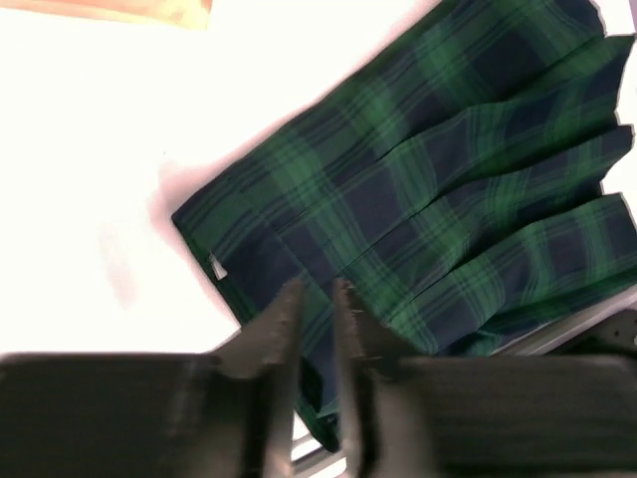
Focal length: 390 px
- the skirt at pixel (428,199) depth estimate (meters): 0.325
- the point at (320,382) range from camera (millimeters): 278
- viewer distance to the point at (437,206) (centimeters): 32.5
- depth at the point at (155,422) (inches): 1.2
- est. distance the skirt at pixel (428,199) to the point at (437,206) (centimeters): 1.0
